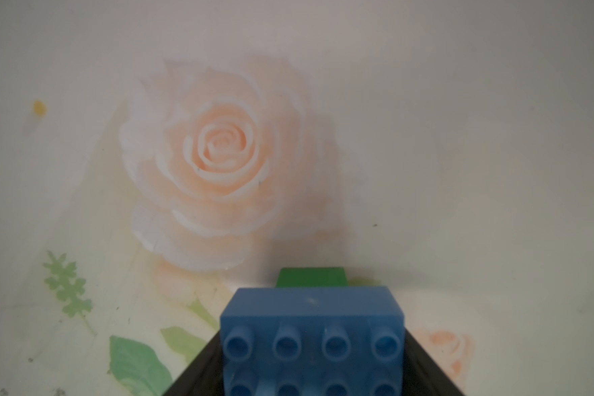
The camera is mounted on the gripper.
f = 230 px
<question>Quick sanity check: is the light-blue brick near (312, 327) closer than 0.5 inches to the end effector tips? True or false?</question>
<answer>false</answer>
